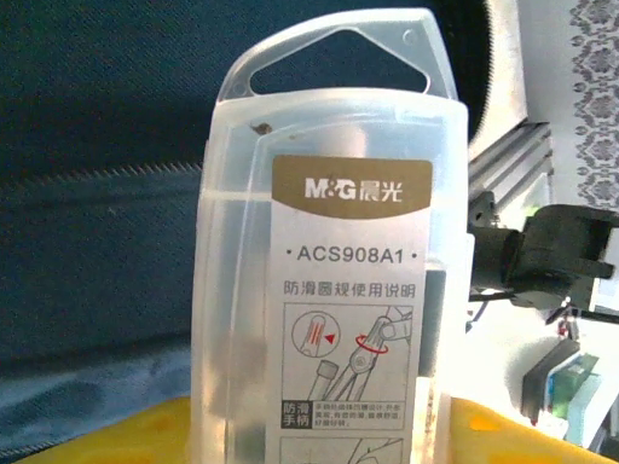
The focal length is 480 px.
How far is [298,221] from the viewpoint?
2.79 inches

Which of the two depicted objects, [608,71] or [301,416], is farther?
[608,71]

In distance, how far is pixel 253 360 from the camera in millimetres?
74

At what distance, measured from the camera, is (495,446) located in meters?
0.071

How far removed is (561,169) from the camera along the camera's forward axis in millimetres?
699

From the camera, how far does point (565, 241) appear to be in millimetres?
392

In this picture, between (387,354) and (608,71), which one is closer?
(387,354)

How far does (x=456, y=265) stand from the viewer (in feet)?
0.250

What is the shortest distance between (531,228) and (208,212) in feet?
1.330

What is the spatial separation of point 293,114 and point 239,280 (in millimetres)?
27

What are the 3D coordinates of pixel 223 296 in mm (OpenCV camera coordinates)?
(-14, 10, 74)

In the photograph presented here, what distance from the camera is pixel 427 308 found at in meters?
0.074

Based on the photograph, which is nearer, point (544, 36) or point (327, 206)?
point (327, 206)

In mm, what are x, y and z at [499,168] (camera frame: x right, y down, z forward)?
(235, -78, 589)

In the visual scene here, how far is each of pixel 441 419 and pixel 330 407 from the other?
0.021 metres

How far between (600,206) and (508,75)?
0.258m

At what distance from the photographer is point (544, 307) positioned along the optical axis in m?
0.422

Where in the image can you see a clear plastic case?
(333,261)
